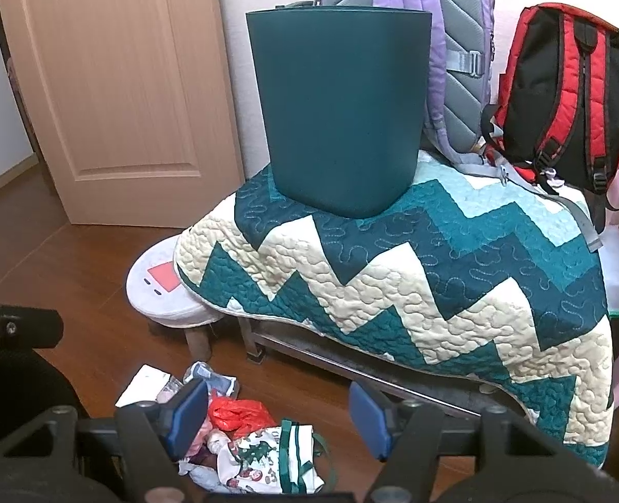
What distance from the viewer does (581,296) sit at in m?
0.401

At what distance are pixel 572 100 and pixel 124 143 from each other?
1.154 metres

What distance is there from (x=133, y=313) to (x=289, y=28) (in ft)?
2.634

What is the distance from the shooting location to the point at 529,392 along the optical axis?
0.479 metres

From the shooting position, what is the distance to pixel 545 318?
0.394 meters

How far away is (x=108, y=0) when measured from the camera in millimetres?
761

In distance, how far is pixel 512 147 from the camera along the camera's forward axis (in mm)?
634

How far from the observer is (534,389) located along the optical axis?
1.538ft

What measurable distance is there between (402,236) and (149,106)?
0.822 meters

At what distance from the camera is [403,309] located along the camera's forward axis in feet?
1.602

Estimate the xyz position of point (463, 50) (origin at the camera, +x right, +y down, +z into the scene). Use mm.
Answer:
(264, -347, 553)

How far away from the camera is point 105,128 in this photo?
1.024m

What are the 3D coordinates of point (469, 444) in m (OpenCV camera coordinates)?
(0.040, 0.046, 0.079)

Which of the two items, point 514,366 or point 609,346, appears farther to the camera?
point 514,366

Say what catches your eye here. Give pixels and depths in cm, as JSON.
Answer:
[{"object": "red-and-black backpack", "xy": [567, 96], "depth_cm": 53.8}, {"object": "red plastic bag", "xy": [237, 410], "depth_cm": 64.5}, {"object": "purple backpack", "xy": [443, 23], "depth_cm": 51.3}]

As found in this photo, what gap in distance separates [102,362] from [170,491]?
2.992 feet

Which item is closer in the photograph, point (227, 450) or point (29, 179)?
point (227, 450)

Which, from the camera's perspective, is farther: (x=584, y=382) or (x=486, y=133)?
(x=486, y=133)
